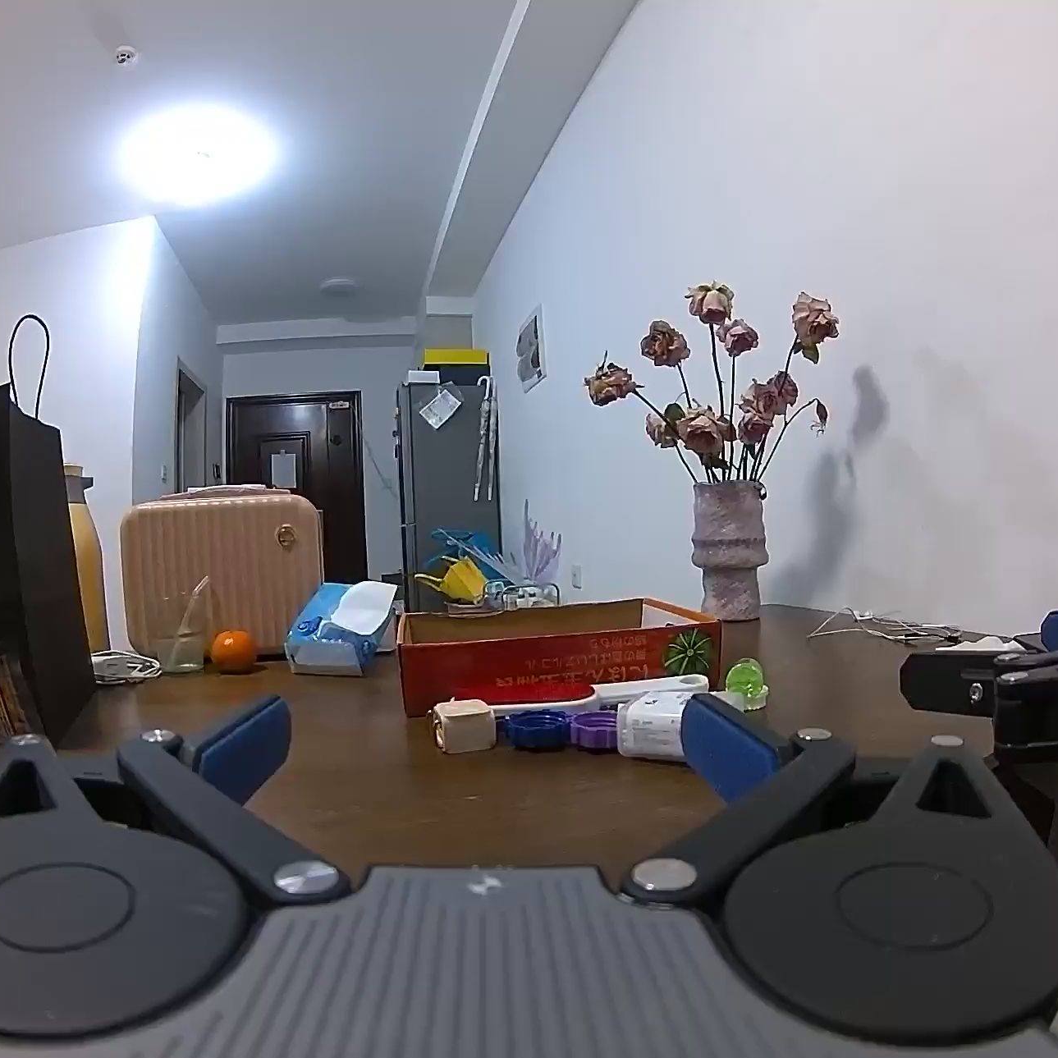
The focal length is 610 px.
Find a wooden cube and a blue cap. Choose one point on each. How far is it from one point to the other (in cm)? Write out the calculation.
Wooden cube: pixel (464, 725), depth ≈ 46.1 cm
Blue cap: pixel (537, 729), depth ≈ 45.7 cm
Gap in the image plane ≈ 5.6 cm
Depth gap = 46.1 - 45.7 = 0.4 cm
Total distance = sqrt(gap in the image plane^2 + depth gap^2) = sqrt(5.6^2 + 0.4^2) = 5.6 cm
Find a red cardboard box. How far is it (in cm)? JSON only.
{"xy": [557, 657], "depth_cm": 57.6}
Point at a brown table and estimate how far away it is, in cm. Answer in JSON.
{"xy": [344, 764], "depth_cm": 44.1}
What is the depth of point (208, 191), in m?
2.580
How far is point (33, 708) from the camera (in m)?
0.404
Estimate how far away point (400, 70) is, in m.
1.866
